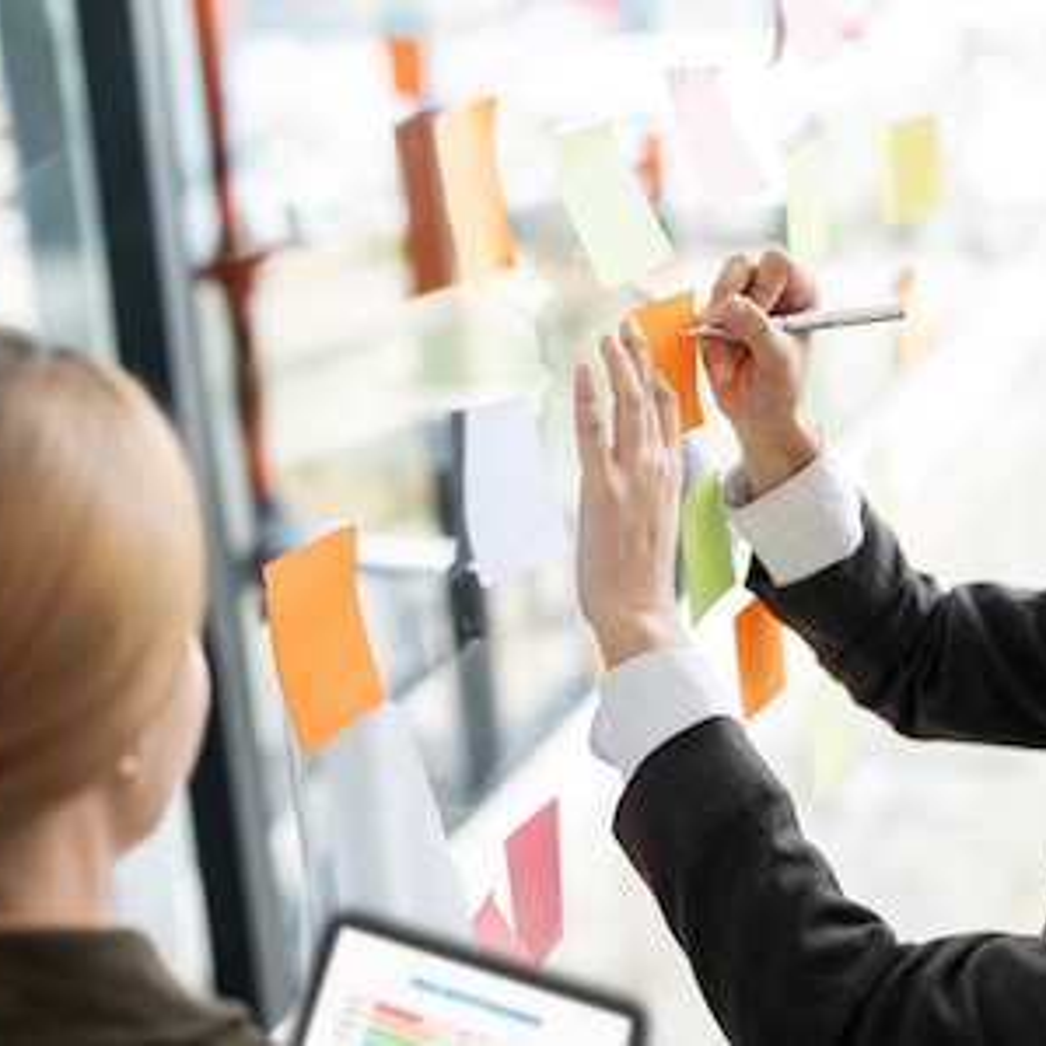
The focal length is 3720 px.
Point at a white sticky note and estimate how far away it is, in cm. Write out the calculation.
Pixel: (505, 491)
Edges: (498, 400), (516, 571)
Size in pixels = sqrt((516 - 498)^2 + (571 - 400)^2) = 172 px
Real size ≈ 7.8 cm
Distance = focal length * real size / size in pixels = 3720 * 7.8 / 172 = 168.7 cm
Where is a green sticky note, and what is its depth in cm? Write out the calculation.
Pixel: (610, 208)
Edges: (575, 131), (641, 274)
Size in pixels = sqrt((641 - 575)^2 + (274 - 131)^2) = 157 px
Real size ≈ 7.4 cm
Distance = focal length * real size / size in pixels = 3720 * 7.4 / 157 = 175.3 cm
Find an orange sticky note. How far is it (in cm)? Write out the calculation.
Pixel: (323, 638)
Edges: (316, 540), (330, 739)
Size in pixels = sqrt((330 - 316)^2 + (739 - 540)^2) = 199 px
Real size ≈ 8.5 cm
Distance = focal length * real size / size in pixels = 3720 * 8.5 / 199 = 158.9 cm
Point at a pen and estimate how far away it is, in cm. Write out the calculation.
Pixel: (809, 320)
Edges: (683, 334), (904, 309)
Size in pixels = sqrt((904 - 683)^2 + (334 - 309)^2) = 222 px
Real size ≈ 10.1 cm
Distance = focal length * real size / size in pixels = 3720 * 10.1 / 222 = 169.2 cm
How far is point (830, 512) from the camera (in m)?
1.723
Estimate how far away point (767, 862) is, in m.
1.519
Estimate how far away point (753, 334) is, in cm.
169.2
